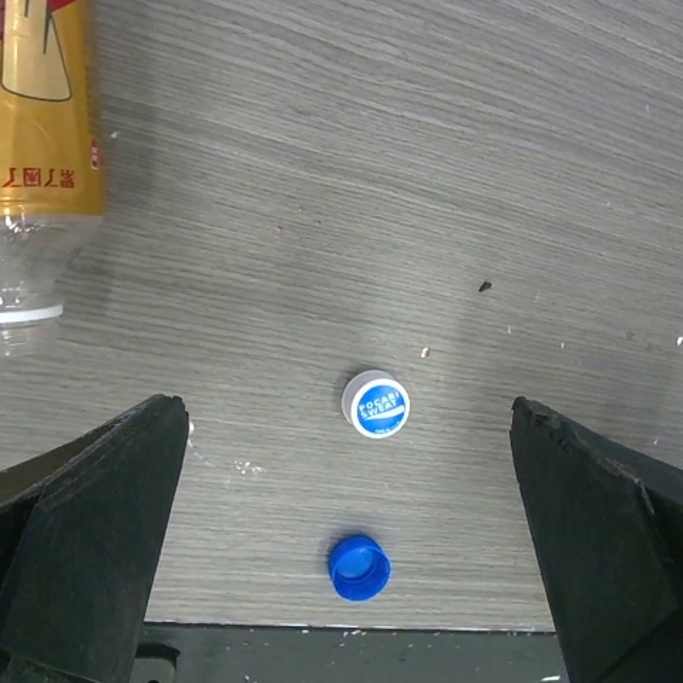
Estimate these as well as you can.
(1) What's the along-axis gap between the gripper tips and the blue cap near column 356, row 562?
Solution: approximately 1.5 centimeters
